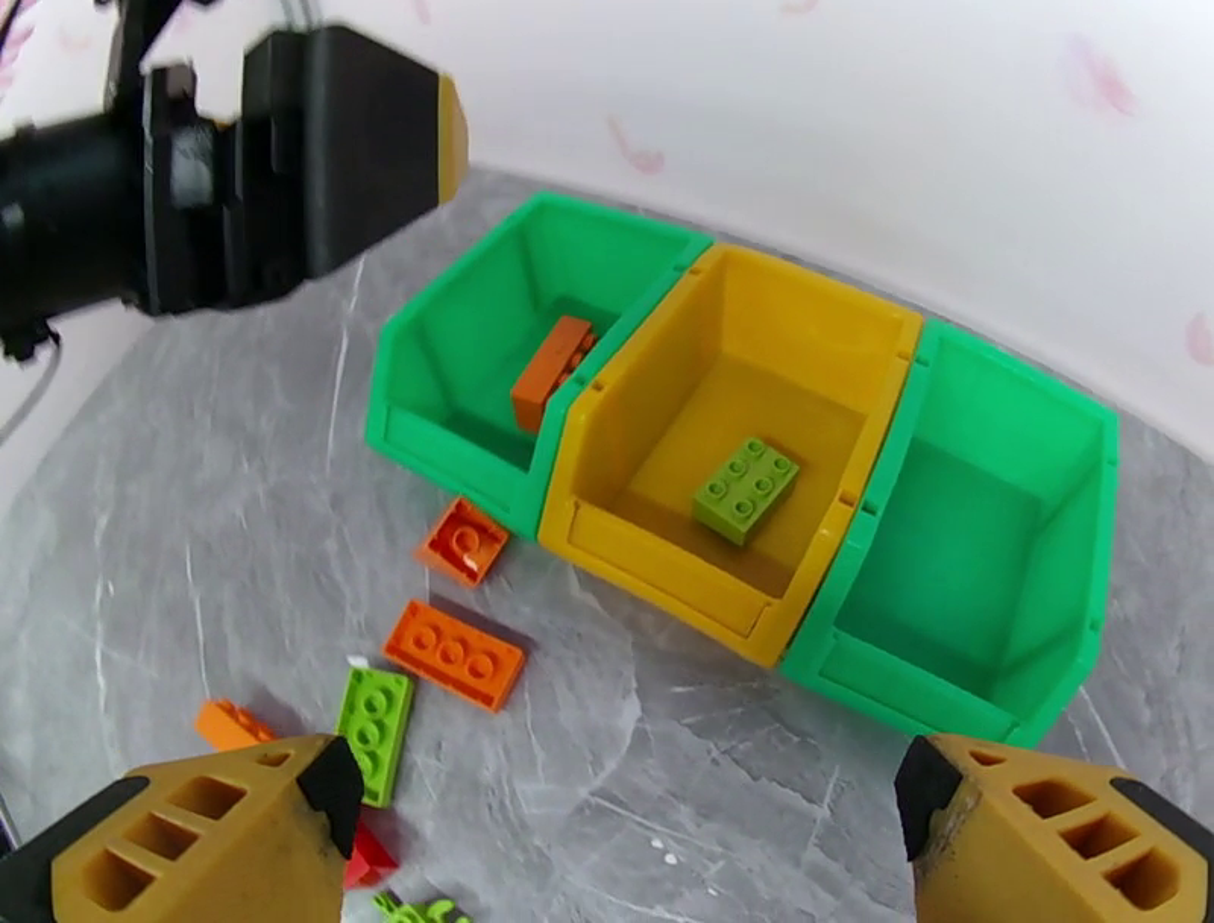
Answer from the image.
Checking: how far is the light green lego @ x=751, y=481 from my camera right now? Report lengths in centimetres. About 30.1 centimetres
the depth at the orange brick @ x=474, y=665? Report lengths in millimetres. About 278 millimetres
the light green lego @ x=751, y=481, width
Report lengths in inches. About 1.3 inches
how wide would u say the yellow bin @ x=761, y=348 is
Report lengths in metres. About 0.123 metres
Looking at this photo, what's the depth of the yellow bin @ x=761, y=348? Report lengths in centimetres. About 36.1 centimetres
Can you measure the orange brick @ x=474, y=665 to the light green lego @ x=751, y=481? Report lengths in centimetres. About 15.7 centimetres
